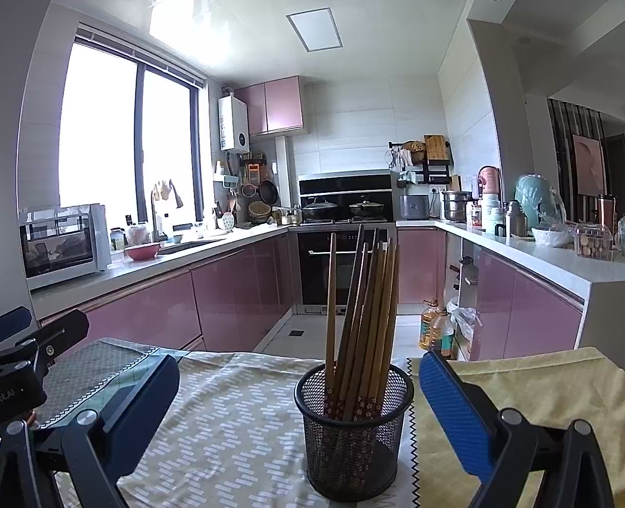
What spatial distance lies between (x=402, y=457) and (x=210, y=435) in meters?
0.205

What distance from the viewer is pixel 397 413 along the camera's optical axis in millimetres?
168

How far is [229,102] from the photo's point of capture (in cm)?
241.6

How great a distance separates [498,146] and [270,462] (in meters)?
1.899

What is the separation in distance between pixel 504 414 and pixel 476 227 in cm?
181.5

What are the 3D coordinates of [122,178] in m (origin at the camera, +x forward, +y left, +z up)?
(1.558, 1.192, 0.506)

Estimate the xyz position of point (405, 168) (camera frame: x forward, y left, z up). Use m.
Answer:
(2.706, -0.911, 0.843)

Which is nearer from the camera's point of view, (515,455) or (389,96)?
(515,455)

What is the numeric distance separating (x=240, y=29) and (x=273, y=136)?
4.373 feet

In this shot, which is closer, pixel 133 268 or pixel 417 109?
pixel 133 268

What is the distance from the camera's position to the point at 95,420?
0.183 feet

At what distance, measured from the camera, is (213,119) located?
94.55 inches

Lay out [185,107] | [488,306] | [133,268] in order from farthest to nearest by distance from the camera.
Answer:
[185,107], [488,306], [133,268]

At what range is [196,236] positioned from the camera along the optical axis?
2053 millimetres

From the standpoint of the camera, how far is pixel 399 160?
2.722 metres

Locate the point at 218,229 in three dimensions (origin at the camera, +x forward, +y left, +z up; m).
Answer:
(2.450, 0.802, 0.215)

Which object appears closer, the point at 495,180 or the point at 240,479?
the point at 240,479

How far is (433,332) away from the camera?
1673 mm

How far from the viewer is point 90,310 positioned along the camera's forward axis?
0.672 meters

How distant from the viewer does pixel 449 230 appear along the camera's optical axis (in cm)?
174.2

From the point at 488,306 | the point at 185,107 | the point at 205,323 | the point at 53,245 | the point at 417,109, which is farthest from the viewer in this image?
the point at 417,109

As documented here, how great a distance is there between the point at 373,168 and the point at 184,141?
1.800m

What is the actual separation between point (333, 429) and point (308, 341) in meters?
1.978
